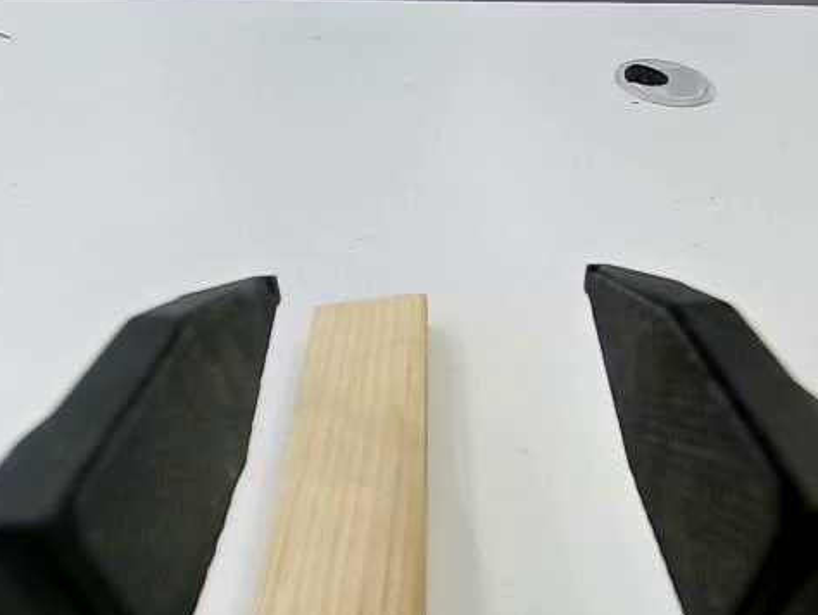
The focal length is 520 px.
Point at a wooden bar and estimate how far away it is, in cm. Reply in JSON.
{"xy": [344, 591], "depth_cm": 11.7}
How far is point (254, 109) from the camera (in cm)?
30.5
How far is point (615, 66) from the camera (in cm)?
36.0
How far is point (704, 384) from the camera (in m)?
0.061
